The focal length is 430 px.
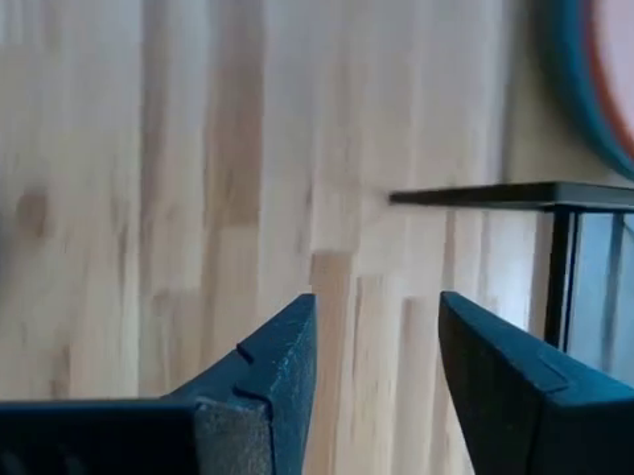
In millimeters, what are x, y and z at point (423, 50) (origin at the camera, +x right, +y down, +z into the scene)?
(96, -168, 380)

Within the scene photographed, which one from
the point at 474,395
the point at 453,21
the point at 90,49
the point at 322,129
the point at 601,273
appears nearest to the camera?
the point at 474,395

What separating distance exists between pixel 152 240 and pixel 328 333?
0.163m

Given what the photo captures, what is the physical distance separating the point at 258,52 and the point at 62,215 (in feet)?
0.606

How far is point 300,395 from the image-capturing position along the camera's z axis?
7.8cm

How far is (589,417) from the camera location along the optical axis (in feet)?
0.165

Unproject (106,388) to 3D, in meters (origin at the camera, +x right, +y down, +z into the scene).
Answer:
(-0.153, 0.111, 0.319)

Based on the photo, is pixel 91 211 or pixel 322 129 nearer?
pixel 91 211

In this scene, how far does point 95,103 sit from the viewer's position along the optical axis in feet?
0.986

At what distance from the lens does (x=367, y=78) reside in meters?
0.365

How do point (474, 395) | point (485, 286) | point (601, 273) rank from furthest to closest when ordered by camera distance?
point (601, 273)
point (485, 286)
point (474, 395)

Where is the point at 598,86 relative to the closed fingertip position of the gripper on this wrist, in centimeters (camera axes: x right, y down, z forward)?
(12.8, -9.6, 10.1)

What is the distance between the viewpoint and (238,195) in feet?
1.110

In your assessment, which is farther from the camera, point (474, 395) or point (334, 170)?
point (334, 170)

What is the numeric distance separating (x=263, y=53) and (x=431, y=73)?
0.506 feet

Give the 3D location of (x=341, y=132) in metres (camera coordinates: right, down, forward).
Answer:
(0.021, -0.089, 0.361)

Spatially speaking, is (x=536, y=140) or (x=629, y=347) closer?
(x=536, y=140)

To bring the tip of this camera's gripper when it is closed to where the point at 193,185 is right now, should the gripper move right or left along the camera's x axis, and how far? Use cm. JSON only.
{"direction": "left", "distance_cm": 10.9}

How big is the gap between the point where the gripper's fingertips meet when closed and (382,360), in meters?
0.305

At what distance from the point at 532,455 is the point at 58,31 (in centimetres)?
34.9

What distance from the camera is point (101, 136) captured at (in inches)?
11.95

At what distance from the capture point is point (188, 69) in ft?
1.044

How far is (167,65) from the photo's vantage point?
31.3 centimetres

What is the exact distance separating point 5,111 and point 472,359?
12.76 inches

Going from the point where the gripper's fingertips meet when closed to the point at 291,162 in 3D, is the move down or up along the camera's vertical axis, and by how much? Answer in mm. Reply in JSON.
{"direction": "up", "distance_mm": 79}

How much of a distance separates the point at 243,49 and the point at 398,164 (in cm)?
15.9

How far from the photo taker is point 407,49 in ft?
1.230
